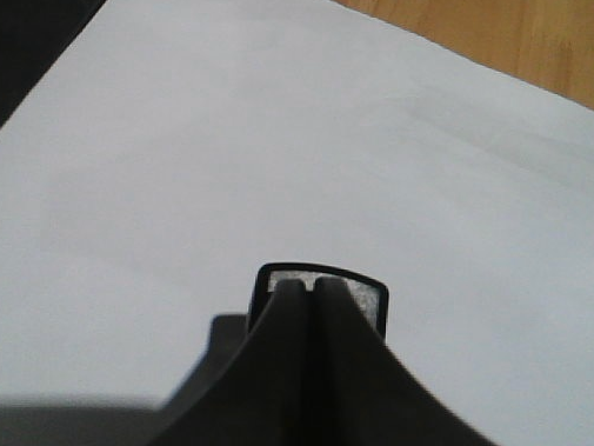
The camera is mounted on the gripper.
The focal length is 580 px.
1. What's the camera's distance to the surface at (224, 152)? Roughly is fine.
22 cm.
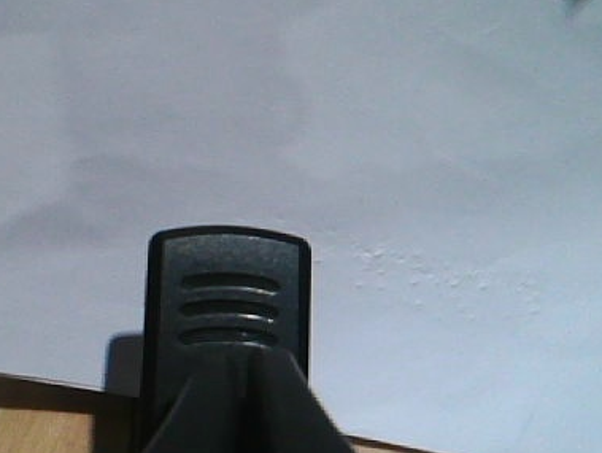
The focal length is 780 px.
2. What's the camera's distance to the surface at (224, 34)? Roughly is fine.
29 cm.
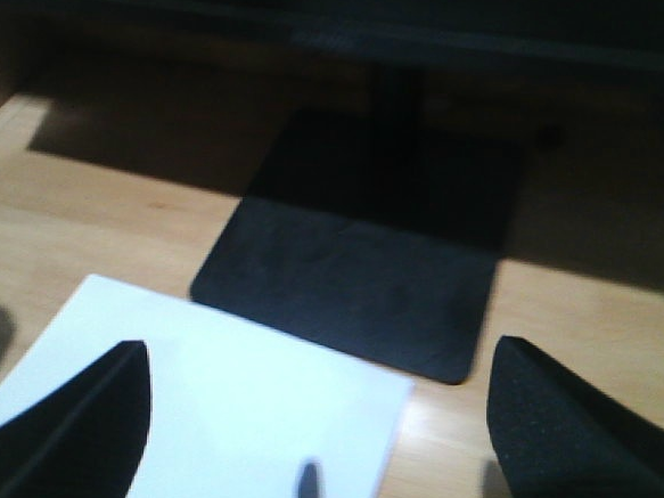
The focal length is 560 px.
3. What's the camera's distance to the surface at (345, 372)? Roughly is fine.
30 cm.
